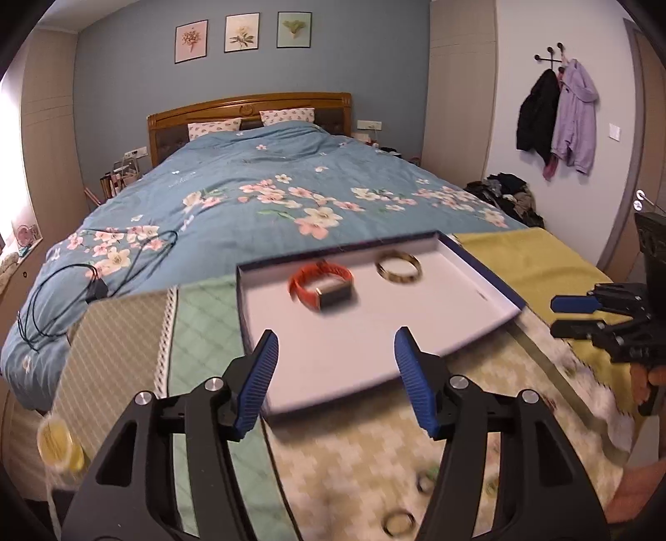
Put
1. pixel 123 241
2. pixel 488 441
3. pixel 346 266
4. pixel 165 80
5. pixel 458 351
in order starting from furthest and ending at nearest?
pixel 165 80 > pixel 123 241 > pixel 346 266 > pixel 458 351 > pixel 488 441

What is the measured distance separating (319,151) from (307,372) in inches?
61.28

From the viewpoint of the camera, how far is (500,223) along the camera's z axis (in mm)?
712

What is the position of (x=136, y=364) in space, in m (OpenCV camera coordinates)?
(-0.201, 0.097, 0.187)

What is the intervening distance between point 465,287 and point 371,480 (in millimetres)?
261

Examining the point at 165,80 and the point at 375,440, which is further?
the point at 165,80

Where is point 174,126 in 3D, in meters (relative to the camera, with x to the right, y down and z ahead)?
(-1.335, -1.171, 1.563)

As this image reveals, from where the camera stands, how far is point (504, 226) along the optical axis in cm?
69.4

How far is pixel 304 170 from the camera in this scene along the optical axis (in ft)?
3.473

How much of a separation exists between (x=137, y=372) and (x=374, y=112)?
2577 mm

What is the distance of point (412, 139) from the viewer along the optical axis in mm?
2381

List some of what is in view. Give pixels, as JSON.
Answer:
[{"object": "shallow white tray", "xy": [416, 333]}, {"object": "gold bangle", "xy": [399, 267]}, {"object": "orange watch", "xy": [322, 285]}, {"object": "black cable", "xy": [83, 286]}]

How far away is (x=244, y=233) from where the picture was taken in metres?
0.503

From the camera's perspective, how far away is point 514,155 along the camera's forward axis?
141.6cm

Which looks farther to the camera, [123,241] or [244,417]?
[123,241]

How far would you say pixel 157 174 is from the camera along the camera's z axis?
3.624 feet

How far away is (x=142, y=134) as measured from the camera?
1.548 m

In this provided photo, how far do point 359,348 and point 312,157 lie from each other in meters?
1.284
